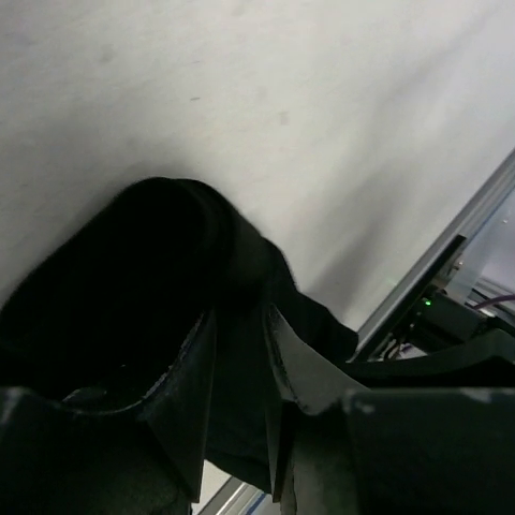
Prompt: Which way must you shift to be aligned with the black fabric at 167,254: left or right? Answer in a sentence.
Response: For alignment with the black fabric at 167,254, the direction of travel is left.

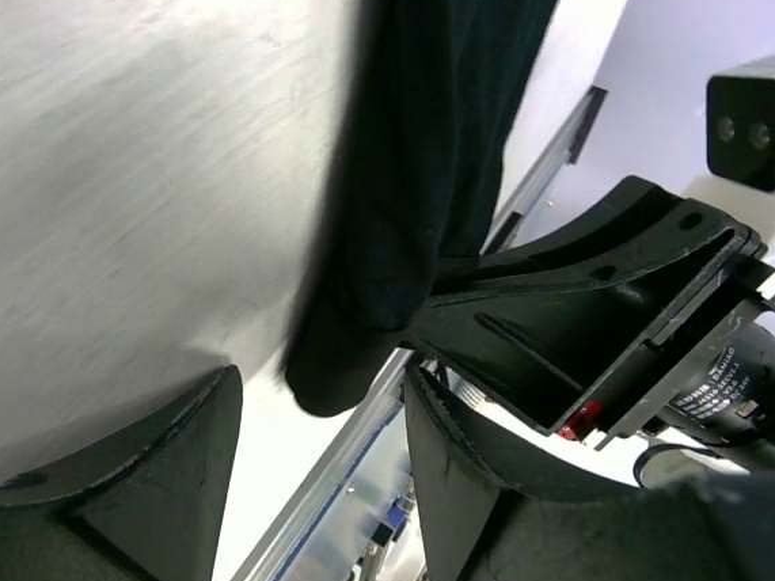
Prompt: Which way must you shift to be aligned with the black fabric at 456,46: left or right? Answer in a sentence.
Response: For alignment with the black fabric at 456,46, the direction of travel is right.

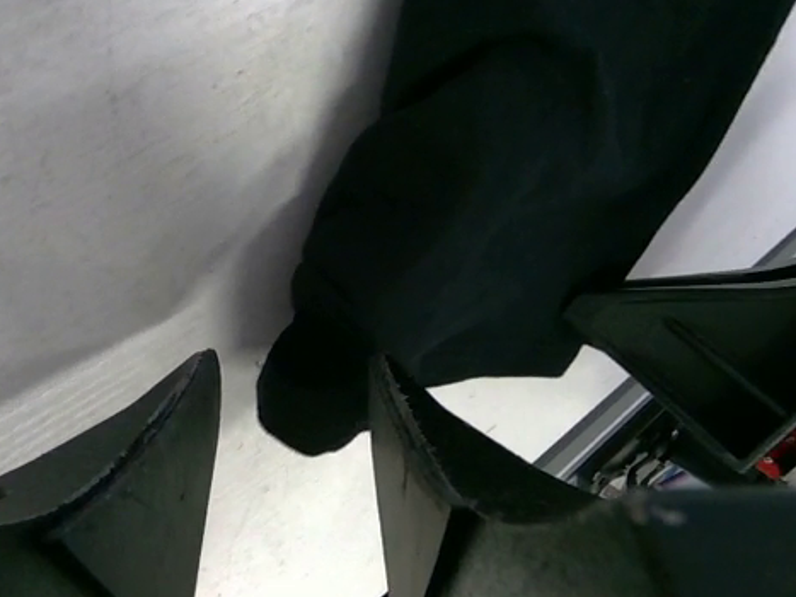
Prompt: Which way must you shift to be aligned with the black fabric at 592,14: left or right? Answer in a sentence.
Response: For alignment with the black fabric at 592,14, the direction of travel is right.

